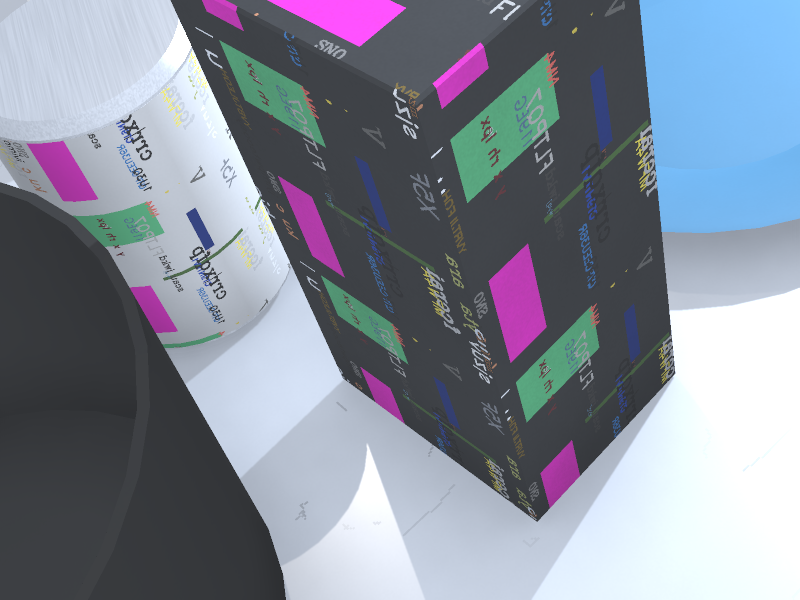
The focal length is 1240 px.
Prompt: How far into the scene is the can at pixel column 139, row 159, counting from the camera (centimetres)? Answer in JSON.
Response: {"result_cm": 37}

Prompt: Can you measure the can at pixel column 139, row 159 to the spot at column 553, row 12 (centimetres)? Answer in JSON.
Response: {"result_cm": 16}

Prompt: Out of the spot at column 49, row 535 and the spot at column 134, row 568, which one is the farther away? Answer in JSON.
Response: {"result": "spot at column 49, row 535"}

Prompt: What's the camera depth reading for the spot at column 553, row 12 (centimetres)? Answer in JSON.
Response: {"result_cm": 25}

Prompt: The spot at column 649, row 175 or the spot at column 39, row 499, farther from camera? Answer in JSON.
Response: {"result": "spot at column 39, row 499"}

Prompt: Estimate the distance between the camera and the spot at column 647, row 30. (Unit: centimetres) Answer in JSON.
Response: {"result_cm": 48}

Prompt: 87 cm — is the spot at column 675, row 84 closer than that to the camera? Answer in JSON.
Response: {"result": true}

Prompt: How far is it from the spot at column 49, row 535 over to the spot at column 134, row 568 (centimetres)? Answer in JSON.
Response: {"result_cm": 15}

